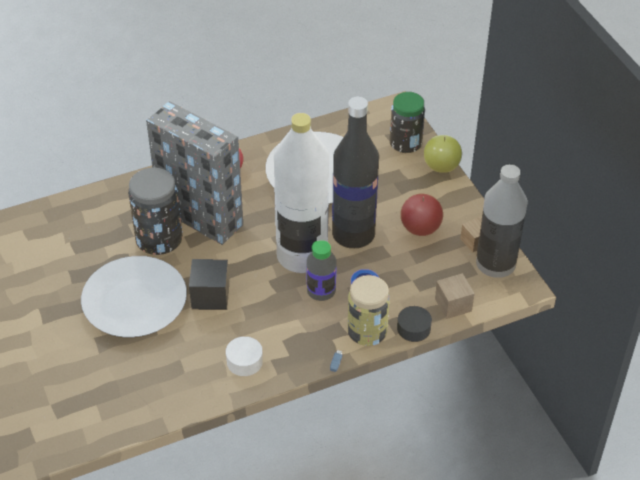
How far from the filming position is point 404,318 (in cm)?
208.2

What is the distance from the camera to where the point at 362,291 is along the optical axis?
2.011m

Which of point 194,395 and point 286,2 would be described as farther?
point 286,2

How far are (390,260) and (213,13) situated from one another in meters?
1.724

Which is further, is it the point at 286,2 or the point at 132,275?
the point at 286,2

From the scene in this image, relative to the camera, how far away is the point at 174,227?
7.122ft

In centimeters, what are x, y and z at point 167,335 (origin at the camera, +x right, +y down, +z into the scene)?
(-24.8, 15.5, 208.9)

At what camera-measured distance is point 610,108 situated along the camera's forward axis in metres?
2.154

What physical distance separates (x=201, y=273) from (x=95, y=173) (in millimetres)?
1258

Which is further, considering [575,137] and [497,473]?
[497,473]

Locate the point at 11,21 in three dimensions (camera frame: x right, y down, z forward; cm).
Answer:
(-88.6, -62.8, 369.2)

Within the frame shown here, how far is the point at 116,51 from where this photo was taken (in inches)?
141.86

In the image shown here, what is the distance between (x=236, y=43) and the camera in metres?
3.629

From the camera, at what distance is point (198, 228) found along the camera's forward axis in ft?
7.330

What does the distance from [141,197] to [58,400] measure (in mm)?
355

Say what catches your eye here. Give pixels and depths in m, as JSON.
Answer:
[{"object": "box", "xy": [199, 169], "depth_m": 2.115}, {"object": "cube", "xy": [209, 284], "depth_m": 2.084}]

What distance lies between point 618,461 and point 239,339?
1049 mm

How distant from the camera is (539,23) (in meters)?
2.294
